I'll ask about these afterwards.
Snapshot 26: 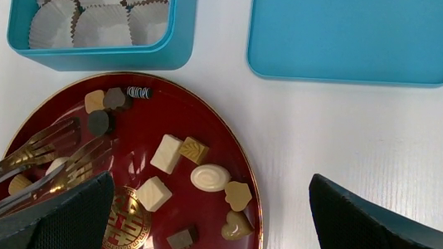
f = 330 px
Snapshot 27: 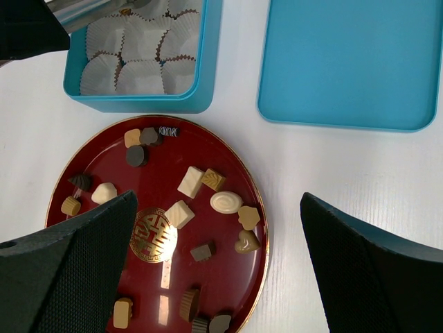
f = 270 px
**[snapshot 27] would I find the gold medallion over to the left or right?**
left

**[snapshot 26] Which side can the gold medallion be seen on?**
left

